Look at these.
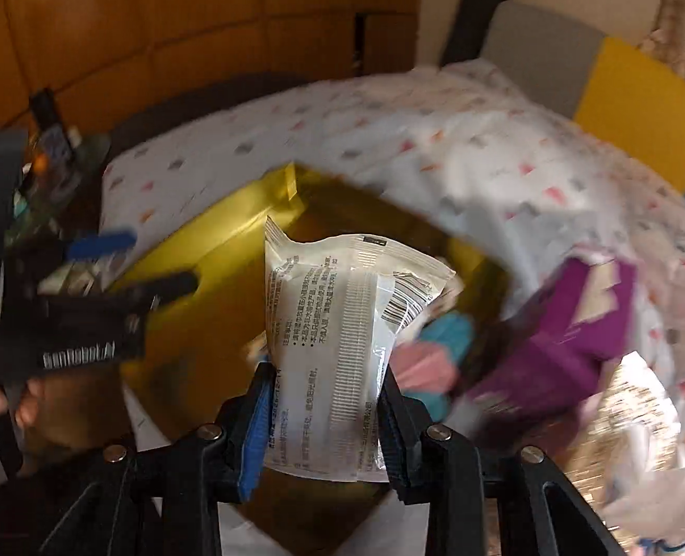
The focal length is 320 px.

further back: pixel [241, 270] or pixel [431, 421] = pixel [241, 270]
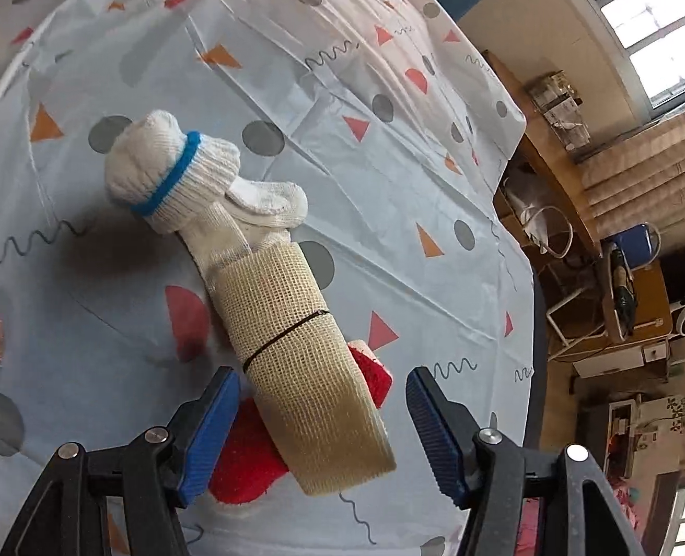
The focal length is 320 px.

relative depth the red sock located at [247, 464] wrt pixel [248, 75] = -84 mm
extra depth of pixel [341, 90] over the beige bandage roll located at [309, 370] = 137 mm
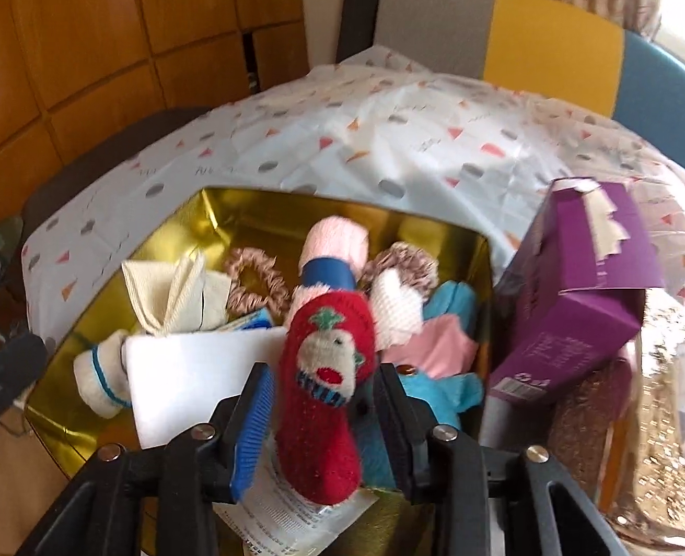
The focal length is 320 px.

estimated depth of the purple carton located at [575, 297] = 117 mm
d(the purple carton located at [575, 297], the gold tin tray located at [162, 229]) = 310 mm
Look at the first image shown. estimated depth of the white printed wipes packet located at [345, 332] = 105 mm
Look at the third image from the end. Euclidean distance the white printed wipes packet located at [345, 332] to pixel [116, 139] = 802 mm
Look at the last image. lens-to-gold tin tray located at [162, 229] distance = 260 mm
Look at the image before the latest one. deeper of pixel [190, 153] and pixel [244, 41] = pixel [244, 41]
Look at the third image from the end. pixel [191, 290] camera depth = 179 mm
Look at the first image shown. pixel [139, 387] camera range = 226 mm
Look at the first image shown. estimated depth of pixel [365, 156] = 455 mm
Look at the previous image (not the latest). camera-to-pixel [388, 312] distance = 216 mm
